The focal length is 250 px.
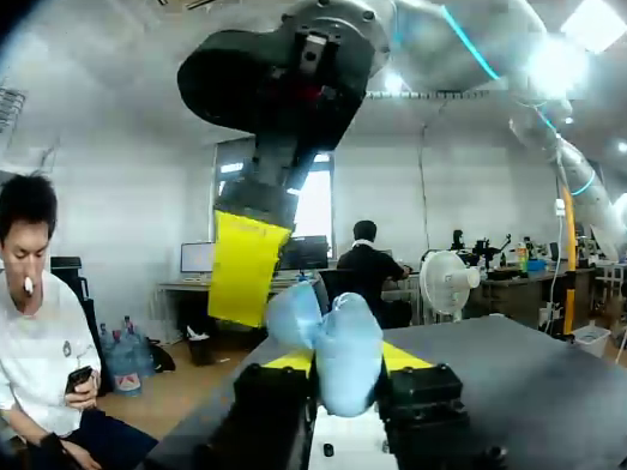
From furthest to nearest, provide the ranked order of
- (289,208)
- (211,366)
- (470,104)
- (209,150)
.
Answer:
(209,150), (470,104), (211,366), (289,208)

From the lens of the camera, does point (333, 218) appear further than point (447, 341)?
Yes

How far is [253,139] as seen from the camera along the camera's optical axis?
322.3cm

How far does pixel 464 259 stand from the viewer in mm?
1591

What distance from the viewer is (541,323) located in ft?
3.36

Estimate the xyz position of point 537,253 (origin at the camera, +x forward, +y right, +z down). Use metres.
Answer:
(1.944, 2.427, 0.168)

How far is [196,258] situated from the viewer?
2.72m

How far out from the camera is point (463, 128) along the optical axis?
267.7cm

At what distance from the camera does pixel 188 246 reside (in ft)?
9.10

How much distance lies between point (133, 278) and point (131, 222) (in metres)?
0.55

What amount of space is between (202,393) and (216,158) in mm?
3004

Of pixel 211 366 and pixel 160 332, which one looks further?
pixel 160 332

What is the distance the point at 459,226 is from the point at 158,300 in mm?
3526

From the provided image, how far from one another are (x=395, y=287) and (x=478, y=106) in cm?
234.8

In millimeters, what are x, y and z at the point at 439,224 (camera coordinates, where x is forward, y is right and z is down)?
(2665, 1448, -132)

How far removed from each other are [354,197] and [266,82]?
2.92m

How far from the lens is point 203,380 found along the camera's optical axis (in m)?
1.62

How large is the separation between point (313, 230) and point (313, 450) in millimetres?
2881

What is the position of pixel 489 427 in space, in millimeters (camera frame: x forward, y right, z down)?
(167, 190, 217)

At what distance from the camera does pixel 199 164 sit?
3200 millimetres

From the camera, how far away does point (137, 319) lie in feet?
6.45

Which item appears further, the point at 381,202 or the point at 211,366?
the point at 381,202

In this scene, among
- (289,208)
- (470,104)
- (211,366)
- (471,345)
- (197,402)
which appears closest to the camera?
(289,208)
